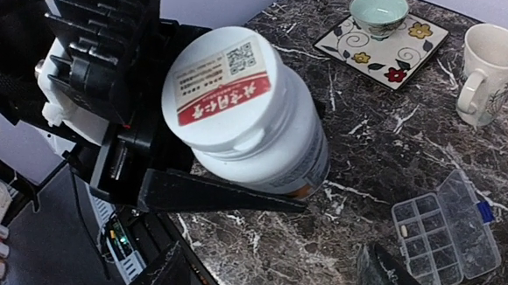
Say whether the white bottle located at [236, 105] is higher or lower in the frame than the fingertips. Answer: higher
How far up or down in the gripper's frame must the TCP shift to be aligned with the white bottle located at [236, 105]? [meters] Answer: up 0.052 meters
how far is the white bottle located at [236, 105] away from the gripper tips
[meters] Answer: 0.055 meters
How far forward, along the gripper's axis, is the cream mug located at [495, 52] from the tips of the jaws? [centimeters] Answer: 29.2 centimeters
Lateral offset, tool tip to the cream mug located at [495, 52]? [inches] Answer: right 12.8 inches
